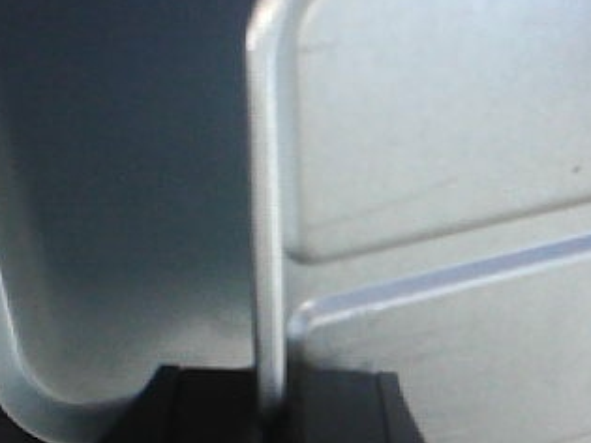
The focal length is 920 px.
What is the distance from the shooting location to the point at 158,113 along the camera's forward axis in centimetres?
30.2

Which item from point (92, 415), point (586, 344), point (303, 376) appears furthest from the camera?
point (92, 415)

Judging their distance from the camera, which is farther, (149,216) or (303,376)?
(149,216)

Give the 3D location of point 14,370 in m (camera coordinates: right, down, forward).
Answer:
(-0.084, 0.045, 0.275)

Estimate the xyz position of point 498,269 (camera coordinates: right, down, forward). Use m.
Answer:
(0.031, 0.007, 0.143)

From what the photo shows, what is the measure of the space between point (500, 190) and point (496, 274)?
13 millimetres

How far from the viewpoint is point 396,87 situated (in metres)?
0.127

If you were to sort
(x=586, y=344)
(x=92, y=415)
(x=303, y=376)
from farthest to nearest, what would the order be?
(x=92, y=415)
(x=586, y=344)
(x=303, y=376)

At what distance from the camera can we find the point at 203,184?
0.306m

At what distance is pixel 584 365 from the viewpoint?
15.8 cm

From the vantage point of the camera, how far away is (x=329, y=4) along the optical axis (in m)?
0.118

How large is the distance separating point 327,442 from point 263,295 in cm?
2.5

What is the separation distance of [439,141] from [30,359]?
0.616 ft

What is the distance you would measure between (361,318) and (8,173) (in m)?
0.188

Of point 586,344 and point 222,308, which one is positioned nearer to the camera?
point 586,344

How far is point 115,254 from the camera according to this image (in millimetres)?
294

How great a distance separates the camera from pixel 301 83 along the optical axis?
0.119m

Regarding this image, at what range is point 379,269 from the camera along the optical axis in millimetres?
133

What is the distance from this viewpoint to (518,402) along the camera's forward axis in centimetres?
15.5

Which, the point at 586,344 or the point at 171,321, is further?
the point at 171,321

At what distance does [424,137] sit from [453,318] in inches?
1.14

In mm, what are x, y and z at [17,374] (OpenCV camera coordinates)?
(-83, 46, 275)
